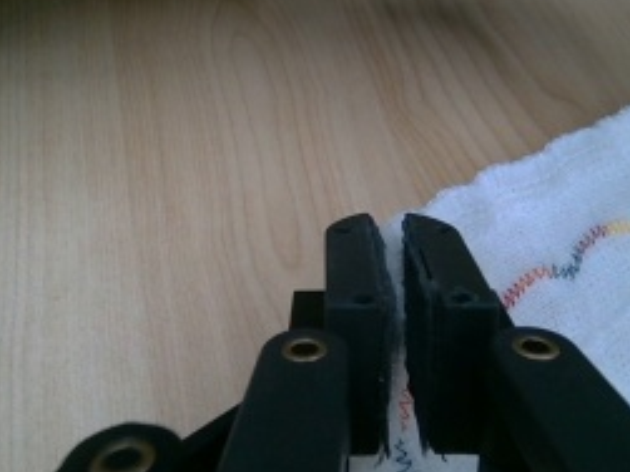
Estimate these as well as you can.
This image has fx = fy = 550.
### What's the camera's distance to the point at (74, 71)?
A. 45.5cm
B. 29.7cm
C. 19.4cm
C. 19.4cm

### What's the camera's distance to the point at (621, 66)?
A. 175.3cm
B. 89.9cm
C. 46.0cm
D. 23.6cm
D. 23.6cm

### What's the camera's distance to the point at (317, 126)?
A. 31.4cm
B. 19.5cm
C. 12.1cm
B. 19.5cm

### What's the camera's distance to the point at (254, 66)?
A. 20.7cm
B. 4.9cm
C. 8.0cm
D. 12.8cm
A. 20.7cm

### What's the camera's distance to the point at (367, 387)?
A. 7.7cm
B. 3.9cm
A. 7.7cm

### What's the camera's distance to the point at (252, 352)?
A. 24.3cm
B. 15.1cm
B. 15.1cm

